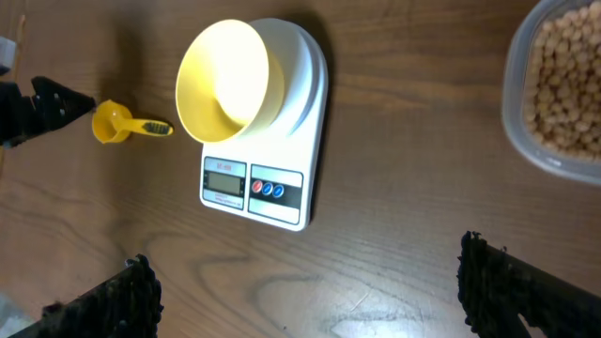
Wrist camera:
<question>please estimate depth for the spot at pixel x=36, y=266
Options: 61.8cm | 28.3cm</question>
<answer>61.8cm</answer>
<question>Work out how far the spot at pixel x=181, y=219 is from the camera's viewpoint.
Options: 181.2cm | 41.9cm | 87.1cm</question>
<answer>41.9cm</answer>
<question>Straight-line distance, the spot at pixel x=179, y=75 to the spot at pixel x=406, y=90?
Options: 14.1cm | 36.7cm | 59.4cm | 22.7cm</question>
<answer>22.7cm</answer>
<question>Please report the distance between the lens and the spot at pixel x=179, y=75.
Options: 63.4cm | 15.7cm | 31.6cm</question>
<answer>31.6cm</answer>
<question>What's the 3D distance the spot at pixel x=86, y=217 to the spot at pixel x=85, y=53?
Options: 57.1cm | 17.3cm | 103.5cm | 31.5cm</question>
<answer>31.5cm</answer>
